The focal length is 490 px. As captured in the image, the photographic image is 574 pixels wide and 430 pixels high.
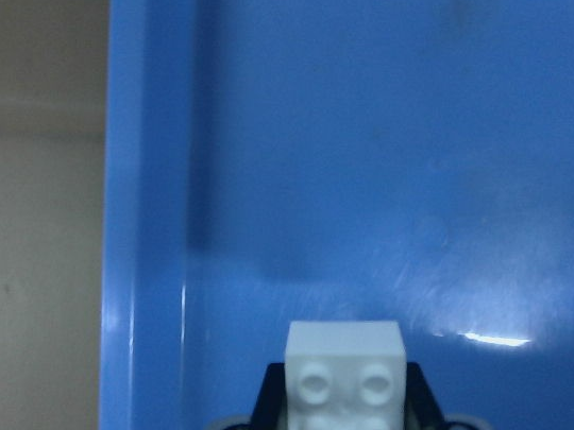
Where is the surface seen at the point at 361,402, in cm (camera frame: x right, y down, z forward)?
(2.0, 4.9, 12.8)

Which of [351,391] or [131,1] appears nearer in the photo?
[351,391]

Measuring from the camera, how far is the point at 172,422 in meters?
0.213

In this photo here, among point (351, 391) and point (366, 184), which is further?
point (366, 184)

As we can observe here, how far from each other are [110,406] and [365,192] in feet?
0.441

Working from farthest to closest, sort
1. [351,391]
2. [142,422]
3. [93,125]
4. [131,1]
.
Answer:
1. [93,125]
2. [142,422]
3. [131,1]
4. [351,391]

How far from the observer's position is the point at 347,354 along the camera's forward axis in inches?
5.11

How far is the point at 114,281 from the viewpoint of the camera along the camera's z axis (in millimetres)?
185

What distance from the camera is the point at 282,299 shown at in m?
0.212

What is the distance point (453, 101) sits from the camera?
20.9 cm

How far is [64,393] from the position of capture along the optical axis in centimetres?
24.2

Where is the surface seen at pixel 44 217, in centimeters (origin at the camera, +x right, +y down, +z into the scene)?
(-11.2, 0.1, 23.3)

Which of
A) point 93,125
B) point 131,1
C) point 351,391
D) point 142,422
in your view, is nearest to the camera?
point 351,391

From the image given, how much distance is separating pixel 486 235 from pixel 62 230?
0.637 feet

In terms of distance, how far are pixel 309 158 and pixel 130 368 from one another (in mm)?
109

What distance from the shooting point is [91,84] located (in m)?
0.225

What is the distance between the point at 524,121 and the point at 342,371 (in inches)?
5.56

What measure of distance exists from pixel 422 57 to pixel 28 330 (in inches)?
8.74

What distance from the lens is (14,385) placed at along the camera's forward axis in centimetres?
24.3

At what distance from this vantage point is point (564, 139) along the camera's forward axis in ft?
0.679

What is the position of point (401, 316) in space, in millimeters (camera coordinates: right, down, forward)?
(50, 44, 212)

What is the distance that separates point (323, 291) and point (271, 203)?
0.043 m

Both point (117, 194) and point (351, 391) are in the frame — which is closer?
point (351, 391)
